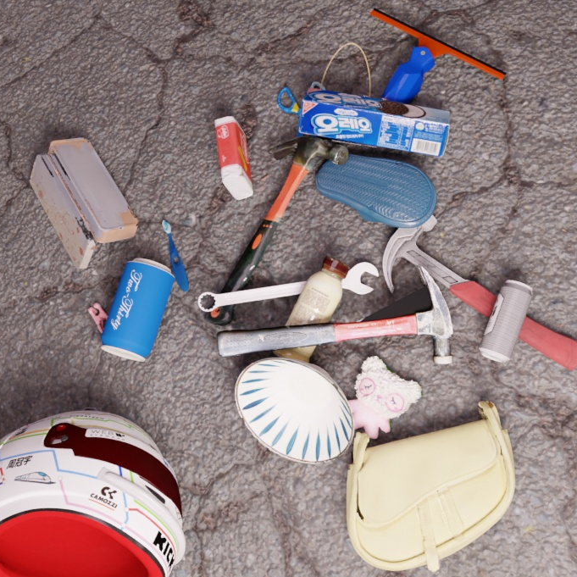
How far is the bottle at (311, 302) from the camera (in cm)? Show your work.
Edges: (338, 260), (286, 358)
Actual size parallel to the image plane ~ 16.1 cm
Size in the image = sqrt((338 - 286)**2 + (358 - 260)**2) = 111 px
Focal length ~ 780 px
Depth = focal length * actual size / size in the image = 780 * 16.1 / 111 = 113.1 cm
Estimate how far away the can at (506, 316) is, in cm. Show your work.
Edges: (520, 281), (491, 360)
Actual size parallel to the image plane ~ 11.4 cm
Size in the image = sqrt((520 - 491)**2 + (360 - 281)**2) = 84 px
Depth = focal length * actual size / size in the image = 780 * 11.4 / 84 = 105.9 cm
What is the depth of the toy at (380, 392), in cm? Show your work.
Edges: (393, 372), (356, 428)
Actual size parallel to the image plane ~ 9.5 cm
Size in the image = sqrt((393 - 356)**2 + (428 - 372)**2) = 67 px
Depth = focal length * actual size / size in the image = 780 * 9.5 / 67 = 110.6 cm
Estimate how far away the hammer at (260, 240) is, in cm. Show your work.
Edges: (330, 141), (204, 316)
Actual size parallel to the image plane ~ 33.6 cm
Size in the image = sqrt((330 - 204)**2 + (316 - 141)**2) = 216 px
Depth = focal length * actual size / size in the image = 780 * 33.6 / 216 = 121.3 cm
